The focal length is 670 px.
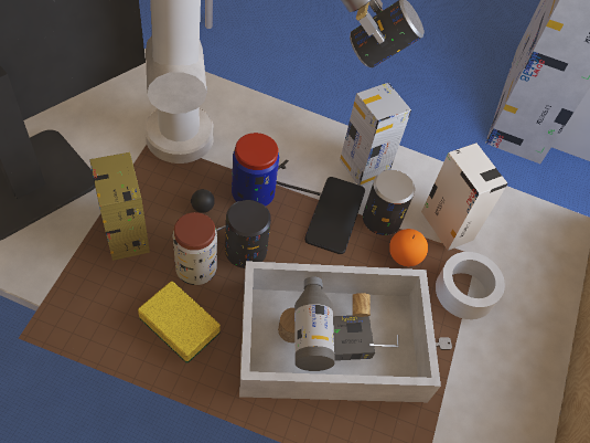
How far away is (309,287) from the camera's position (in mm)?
1061

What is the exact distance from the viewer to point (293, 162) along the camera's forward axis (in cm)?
130.7

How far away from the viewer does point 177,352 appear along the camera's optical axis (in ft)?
3.480

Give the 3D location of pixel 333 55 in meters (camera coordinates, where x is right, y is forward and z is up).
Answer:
(0.160, 2.758, 0.683)

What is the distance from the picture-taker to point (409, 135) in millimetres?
2555

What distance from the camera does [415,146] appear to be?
252.7 centimetres

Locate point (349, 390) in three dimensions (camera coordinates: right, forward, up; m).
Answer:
(0.082, 1.015, -0.257)

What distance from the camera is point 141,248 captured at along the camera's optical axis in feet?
3.748

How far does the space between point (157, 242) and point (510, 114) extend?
1660 millimetres

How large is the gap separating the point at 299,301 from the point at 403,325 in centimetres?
20.5

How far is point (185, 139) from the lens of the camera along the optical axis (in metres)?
1.261

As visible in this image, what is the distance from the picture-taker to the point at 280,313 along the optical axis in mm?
1120

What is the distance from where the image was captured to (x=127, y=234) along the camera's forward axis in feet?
3.598

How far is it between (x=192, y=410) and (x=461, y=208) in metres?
1.094

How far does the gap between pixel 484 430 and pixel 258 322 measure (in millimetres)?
398

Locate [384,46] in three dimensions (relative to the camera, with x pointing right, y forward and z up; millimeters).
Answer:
(152, 1136, 296)
